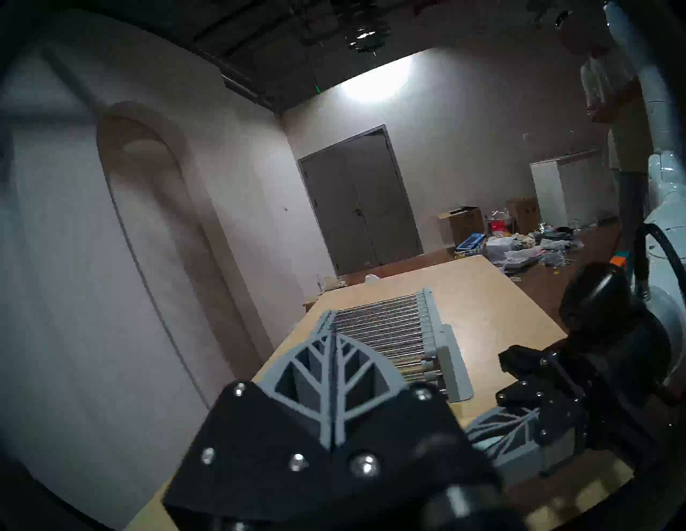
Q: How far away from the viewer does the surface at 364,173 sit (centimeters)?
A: 419.7
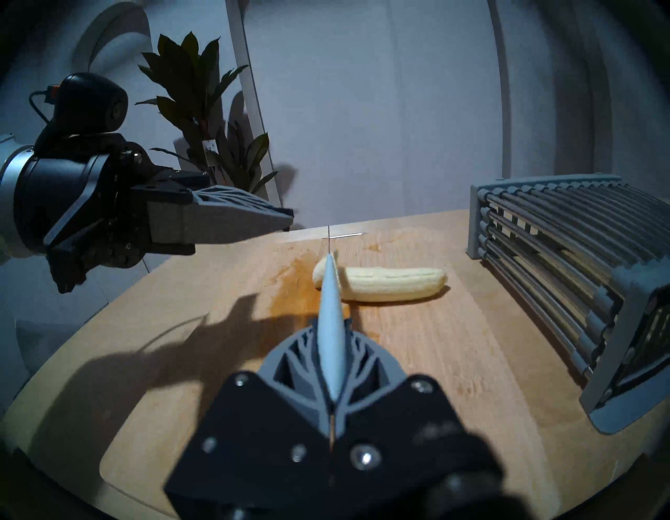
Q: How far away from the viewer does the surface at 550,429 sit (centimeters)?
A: 11.5
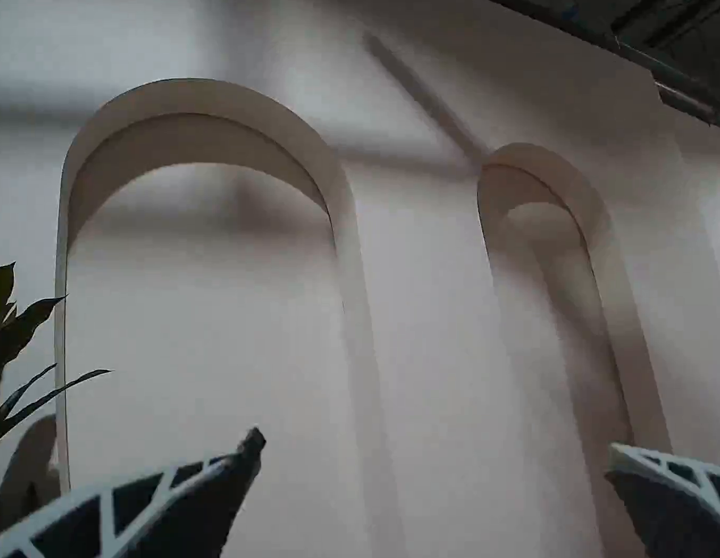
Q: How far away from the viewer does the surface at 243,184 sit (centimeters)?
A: 170.8
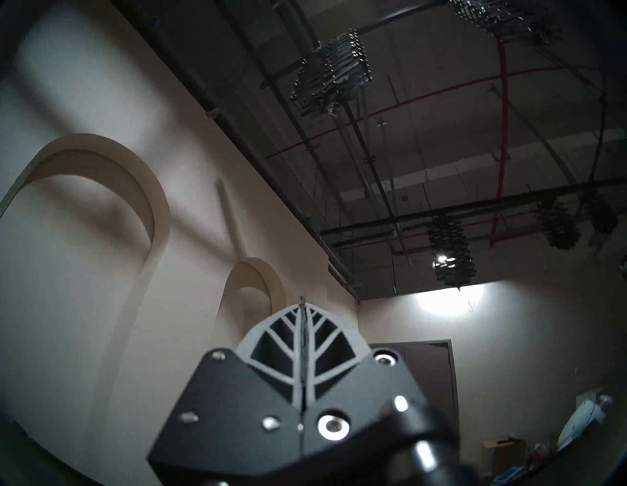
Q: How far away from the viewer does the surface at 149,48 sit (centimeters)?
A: 136.0
